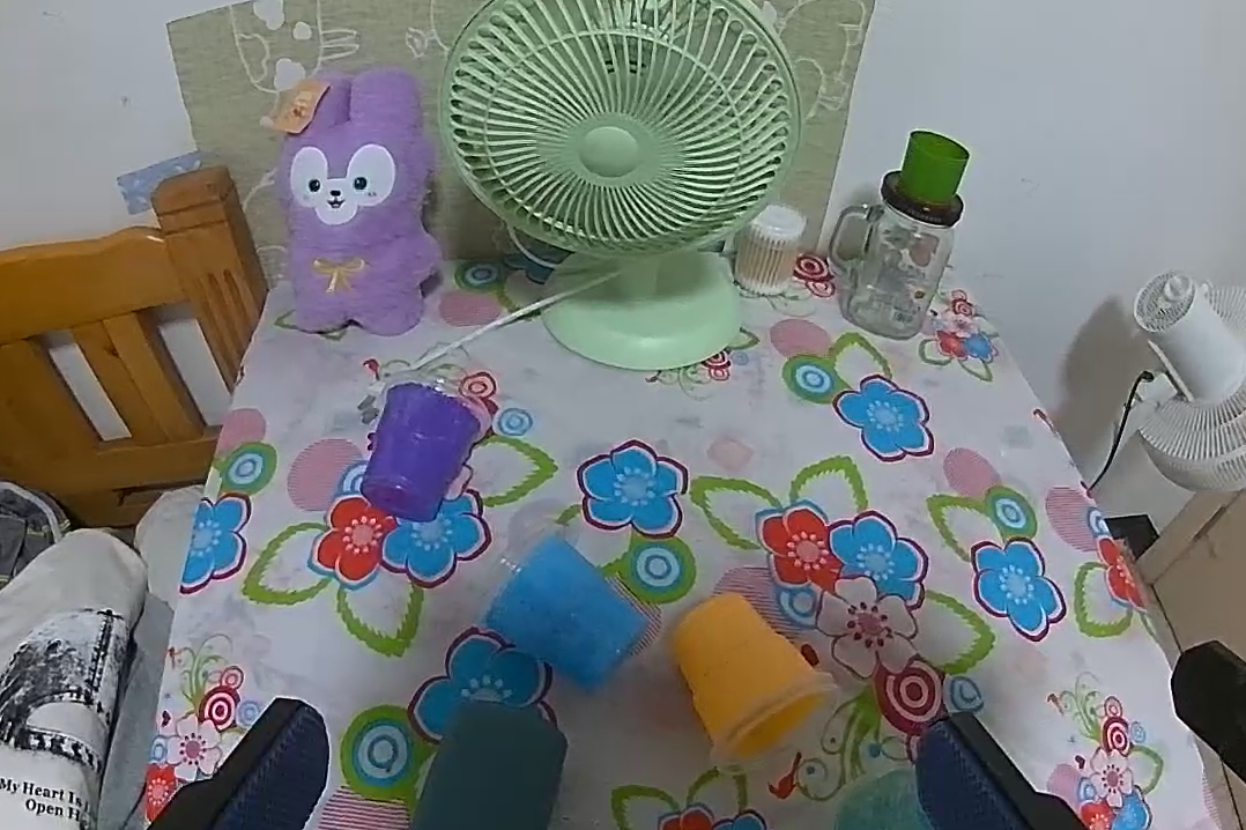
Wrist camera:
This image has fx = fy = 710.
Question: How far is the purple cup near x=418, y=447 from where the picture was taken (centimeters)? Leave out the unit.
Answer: 43.9

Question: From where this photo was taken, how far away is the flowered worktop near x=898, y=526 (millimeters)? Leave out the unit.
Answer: 484

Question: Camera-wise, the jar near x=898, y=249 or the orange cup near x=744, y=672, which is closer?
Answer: orange cup

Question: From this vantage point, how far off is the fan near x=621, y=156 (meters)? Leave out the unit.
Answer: 0.371

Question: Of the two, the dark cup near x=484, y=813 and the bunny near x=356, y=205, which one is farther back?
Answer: bunny

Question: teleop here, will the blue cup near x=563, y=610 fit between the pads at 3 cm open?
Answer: No

